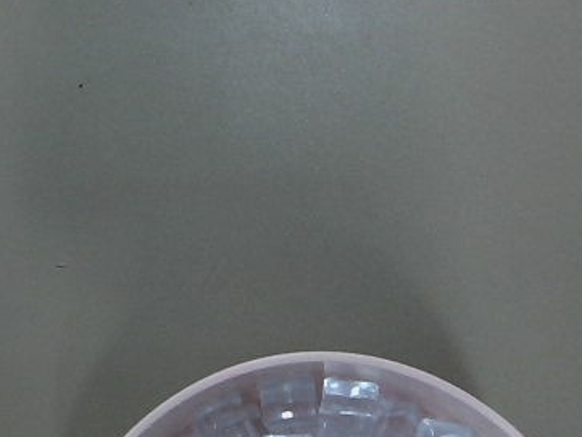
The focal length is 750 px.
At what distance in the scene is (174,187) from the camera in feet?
1.250

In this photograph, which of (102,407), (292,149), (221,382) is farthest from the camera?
(292,149)

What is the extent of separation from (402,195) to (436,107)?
2.00 inches

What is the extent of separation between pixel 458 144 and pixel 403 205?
4.3 cm

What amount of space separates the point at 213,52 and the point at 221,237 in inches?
3.94

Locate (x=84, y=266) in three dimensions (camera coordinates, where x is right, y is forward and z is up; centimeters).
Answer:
(-10.5, 37.3, -2.5)

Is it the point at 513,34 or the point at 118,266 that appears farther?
the point at 513,34

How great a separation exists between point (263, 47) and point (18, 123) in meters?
0.136

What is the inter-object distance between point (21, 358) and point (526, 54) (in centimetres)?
30.3

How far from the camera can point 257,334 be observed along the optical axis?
1.217 ft

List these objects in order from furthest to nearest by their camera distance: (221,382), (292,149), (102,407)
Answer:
1. (292,149)
2. (102,407)
3. (221,382)

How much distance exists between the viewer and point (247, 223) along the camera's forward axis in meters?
0.380

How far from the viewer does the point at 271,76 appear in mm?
393

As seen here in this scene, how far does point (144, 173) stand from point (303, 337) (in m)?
0.117

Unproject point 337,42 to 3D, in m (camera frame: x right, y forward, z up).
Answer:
(0.025, 0.397, 0.094)

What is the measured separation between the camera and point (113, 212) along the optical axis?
0.378 metres

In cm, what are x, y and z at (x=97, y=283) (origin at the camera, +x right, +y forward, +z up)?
(-9.8, 37.2, -3.3)

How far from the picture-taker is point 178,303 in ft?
1.219

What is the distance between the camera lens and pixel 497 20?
402 millimetres

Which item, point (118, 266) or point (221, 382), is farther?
point (118, 266)

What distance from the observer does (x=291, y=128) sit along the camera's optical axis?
388 millimetres

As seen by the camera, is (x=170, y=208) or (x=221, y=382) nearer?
(x=221, y=382)

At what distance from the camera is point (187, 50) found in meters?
0.393
